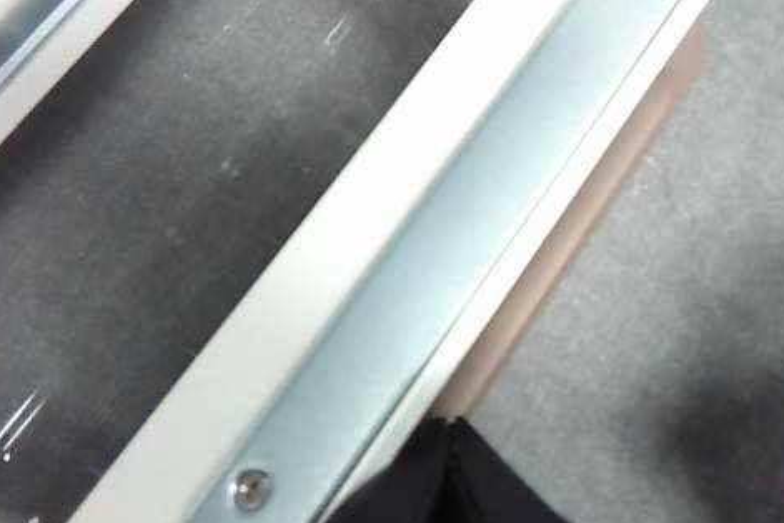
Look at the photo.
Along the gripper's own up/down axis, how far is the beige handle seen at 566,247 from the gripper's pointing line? 1.1in up
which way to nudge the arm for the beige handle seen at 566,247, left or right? Right
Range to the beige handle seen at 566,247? Approximately 5.7in
